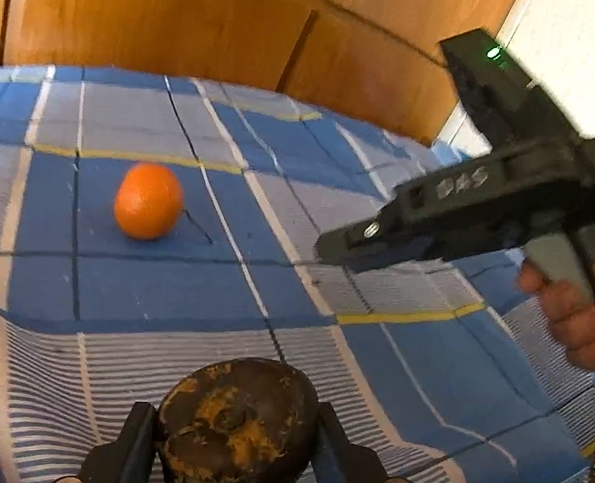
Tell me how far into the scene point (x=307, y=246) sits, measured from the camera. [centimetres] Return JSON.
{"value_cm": 27.6}
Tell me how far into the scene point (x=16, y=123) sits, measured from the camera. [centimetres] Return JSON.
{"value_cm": 24.3}
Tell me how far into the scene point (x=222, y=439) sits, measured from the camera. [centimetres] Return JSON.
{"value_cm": 9.0}
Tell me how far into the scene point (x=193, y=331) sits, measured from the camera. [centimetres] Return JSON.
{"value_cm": 17.5}
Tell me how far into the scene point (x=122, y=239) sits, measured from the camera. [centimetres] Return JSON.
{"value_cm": 20.1}
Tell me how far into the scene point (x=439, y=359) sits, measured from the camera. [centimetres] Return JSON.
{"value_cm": 24.2}
